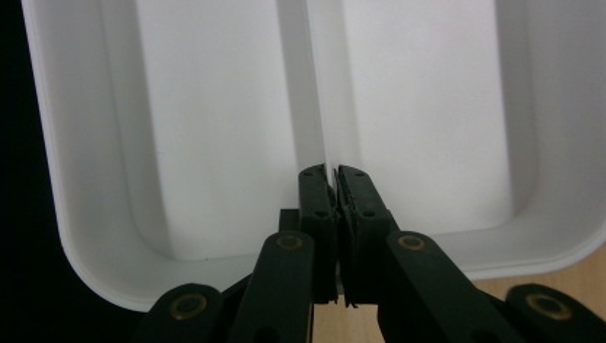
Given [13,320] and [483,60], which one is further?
[13,320]

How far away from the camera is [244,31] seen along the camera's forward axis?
174 millimetres

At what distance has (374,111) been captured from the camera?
0.178 m

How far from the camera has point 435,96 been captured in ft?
0.581

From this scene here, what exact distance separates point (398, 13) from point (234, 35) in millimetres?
92

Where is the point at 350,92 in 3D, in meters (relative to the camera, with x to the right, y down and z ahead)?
(0.027, -0.045, 0.178)

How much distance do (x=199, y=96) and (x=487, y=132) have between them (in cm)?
16.3

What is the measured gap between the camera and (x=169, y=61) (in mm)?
176

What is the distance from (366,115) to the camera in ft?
0.586

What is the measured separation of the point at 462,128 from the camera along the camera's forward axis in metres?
0.178

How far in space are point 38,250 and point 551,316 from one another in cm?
26.4

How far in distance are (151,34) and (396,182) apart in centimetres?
16.0

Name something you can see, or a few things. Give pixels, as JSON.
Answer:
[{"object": "divider", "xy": [316, 77]}]

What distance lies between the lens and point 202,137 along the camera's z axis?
179mm

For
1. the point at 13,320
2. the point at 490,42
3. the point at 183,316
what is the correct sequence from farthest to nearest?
the point at 13,320, the point at 490,42, the point at 183,316

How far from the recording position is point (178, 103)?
178 mm

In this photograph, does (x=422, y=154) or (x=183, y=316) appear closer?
(x=183, y=316)

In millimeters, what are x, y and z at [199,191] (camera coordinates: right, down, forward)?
(-59, 11, 181)
